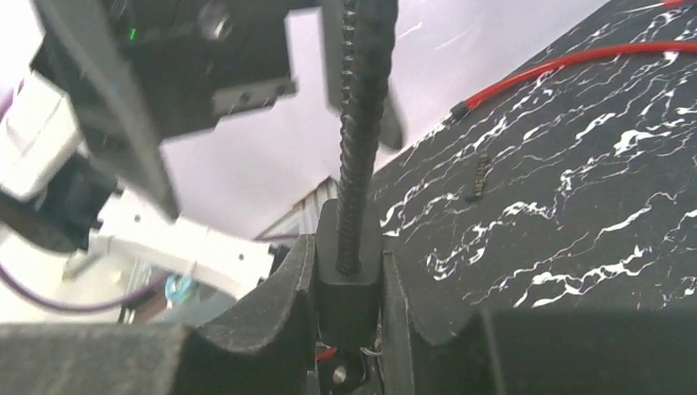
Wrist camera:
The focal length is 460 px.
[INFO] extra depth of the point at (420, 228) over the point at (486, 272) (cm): 12
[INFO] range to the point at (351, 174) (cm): 10
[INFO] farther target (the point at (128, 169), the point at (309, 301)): point at (128, 169)
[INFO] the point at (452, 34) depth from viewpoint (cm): 74
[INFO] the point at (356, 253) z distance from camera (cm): 12
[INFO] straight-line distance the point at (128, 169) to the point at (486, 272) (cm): 44
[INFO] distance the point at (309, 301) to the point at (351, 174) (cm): 4
